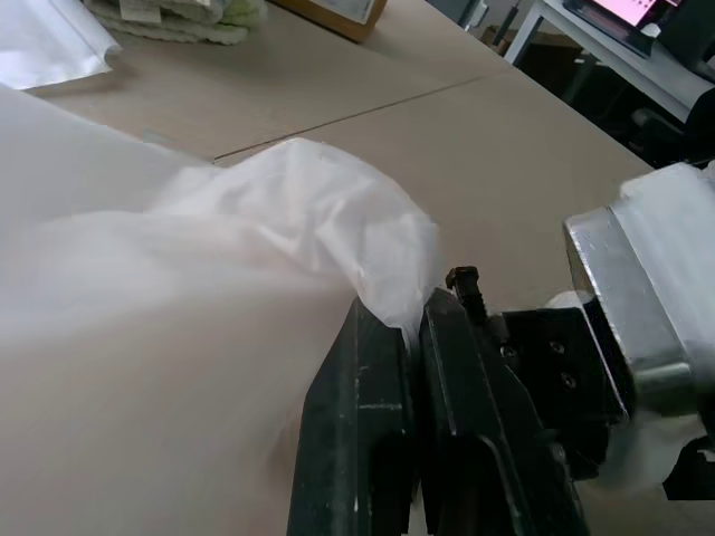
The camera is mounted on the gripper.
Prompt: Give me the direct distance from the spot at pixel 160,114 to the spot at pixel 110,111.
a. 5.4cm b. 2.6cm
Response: b. 2.6cm

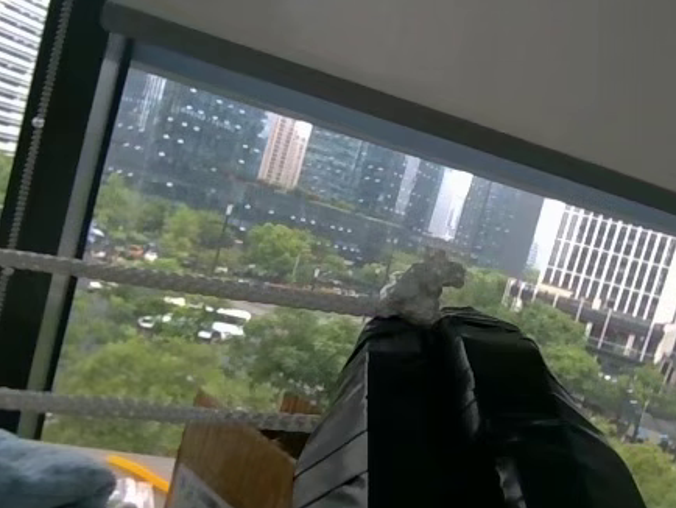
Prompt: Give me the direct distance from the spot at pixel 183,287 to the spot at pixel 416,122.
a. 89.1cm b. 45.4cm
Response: b. 45.4cm

